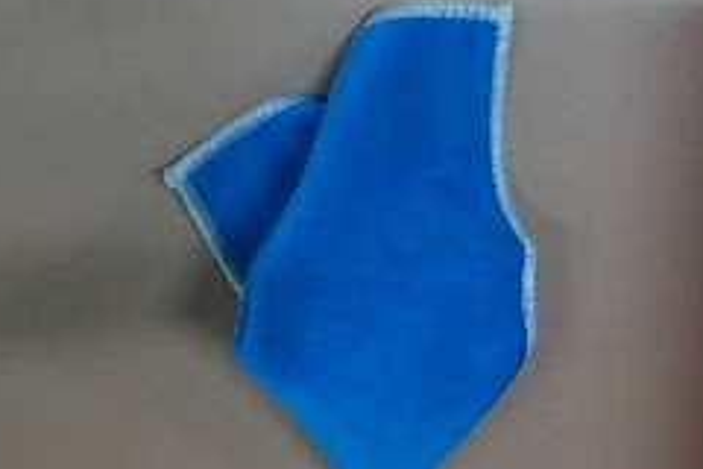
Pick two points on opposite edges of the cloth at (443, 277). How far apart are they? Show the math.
Physical size ≈ 13.8 cm
Endpoints: (307, 95), (518, 377)
Size in the image = √((518 - 307)² + (377 - 95)²) = 352 px
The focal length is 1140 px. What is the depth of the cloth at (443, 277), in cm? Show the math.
Distance = focal length × physical size / size in the image = 1140 × 13.8 / 352 = 44.7 cm
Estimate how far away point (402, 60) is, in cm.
41.7
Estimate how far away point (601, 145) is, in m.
0.444
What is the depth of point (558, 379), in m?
0.483
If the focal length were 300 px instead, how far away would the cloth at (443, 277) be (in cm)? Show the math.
Distance = focal length × physical size / size in the image = 300 × 13.8 / 352 = 11.8 cm
